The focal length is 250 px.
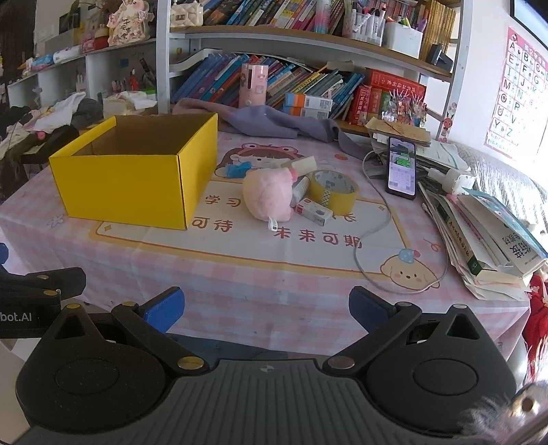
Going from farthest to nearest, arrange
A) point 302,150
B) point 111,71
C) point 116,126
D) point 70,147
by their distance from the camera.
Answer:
point 111,71 → point 302,150 → point 116,126 → point 70,147

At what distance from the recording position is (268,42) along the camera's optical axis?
0.77m

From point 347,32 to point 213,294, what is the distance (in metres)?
0.76

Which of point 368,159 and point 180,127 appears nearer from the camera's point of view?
point 180,127

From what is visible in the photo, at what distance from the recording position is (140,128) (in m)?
0.46

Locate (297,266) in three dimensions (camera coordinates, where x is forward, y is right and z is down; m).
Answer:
(0.323, 0.042, 0.050)

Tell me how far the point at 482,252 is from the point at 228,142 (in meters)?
0.62

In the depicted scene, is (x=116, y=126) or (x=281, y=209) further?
(x=116, y=126)

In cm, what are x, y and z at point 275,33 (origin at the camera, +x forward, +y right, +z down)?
(60.1, 3.1, -58.3)

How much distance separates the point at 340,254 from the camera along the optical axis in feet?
1.14

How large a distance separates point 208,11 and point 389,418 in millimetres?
944

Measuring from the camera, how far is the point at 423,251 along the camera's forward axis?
366 mm

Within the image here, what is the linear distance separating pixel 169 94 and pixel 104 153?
1.362 feet

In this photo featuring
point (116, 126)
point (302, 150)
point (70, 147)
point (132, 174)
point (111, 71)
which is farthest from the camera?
point (111, 71)

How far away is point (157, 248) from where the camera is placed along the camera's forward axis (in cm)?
32.4

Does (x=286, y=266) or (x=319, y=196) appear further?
(x=319, y=196)

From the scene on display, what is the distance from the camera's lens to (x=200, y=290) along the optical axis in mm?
312

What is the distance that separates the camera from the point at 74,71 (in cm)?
89.1

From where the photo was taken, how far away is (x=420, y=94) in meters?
0.67

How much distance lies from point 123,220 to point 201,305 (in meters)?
0.18

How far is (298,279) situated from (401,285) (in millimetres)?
147

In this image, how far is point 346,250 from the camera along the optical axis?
1.165 ft

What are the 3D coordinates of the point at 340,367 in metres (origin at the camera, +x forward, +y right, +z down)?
(0.053, 0.018, 0.034)
